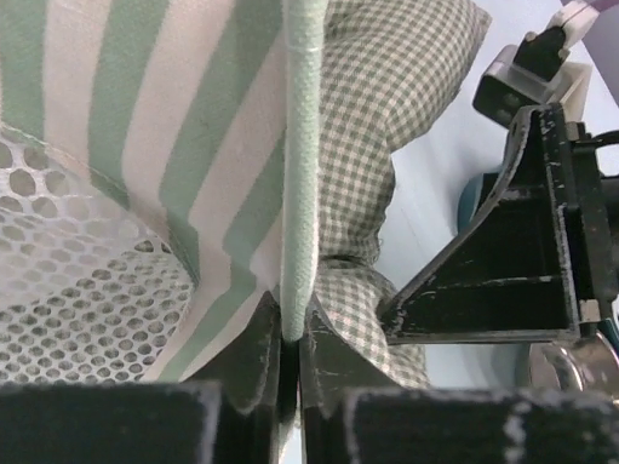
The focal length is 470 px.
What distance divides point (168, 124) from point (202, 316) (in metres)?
0.077

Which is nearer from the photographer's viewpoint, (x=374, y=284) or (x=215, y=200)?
(x=215, y=200)

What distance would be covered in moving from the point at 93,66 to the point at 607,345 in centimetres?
45.7

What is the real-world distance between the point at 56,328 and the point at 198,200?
10.0cm

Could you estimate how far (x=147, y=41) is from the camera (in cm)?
13.0

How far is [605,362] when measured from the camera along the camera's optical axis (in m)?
0.414

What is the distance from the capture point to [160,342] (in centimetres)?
20.4

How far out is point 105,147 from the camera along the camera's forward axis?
164 millimetres

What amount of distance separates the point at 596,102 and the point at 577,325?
22.98 inches

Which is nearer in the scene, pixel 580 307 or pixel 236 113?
pixel 236 113

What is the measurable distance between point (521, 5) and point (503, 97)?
1.589ft

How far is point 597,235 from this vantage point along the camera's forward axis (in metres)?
0.181

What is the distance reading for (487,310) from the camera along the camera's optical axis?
0.191m

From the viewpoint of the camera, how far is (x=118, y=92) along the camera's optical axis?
0.145 m

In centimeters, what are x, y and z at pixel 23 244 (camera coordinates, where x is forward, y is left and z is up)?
(18.8, 11.5, -0.5)

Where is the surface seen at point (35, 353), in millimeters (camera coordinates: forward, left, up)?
(202, 120, -53)

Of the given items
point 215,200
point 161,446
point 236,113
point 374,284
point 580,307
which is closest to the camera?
point 161,446

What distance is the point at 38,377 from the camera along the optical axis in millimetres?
204

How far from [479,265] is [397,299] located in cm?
3.6

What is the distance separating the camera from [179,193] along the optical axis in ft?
0.539

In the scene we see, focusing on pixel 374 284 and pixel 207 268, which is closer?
pixel 207 268

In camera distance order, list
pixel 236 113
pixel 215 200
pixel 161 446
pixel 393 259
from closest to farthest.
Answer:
pixel 161 446
pixel 236 113
pixel 215 200
pixel 393 259

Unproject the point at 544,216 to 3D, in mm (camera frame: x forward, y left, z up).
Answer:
(192, -96, 6)
